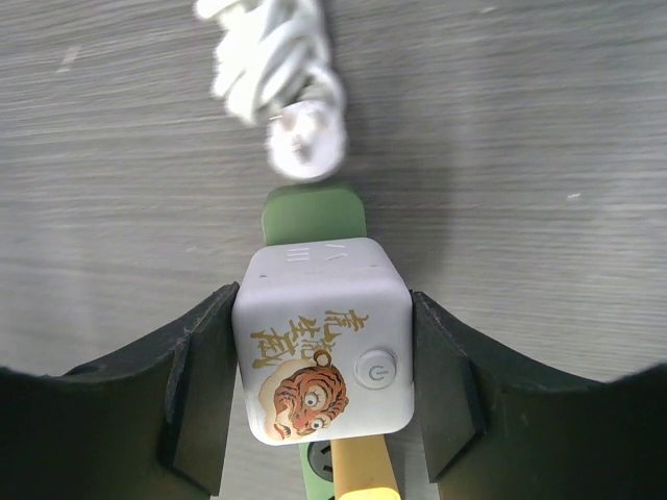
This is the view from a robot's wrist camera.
Roughly where is the white adapter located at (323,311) relative to the camera, in m? Use x forward, y right, z up for the axes and give x, y, z.
Answer: (0.123, -0.003, -0.019)
